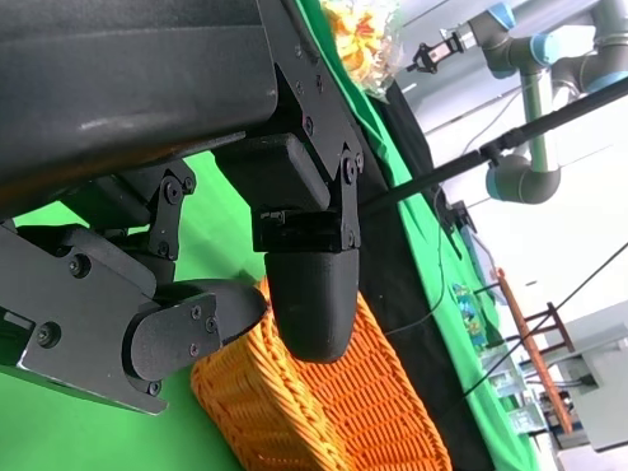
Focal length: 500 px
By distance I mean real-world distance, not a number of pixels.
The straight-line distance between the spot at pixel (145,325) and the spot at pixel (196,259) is 307 millimeters.
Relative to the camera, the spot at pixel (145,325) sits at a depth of 96 millimeters.
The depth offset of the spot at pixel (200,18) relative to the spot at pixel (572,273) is -1989 millimeters.
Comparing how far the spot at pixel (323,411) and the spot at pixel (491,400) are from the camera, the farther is the spot at pixel (491,400).
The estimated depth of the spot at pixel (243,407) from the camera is 311 millimeters.
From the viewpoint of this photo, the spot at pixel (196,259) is 397 millimeters away.
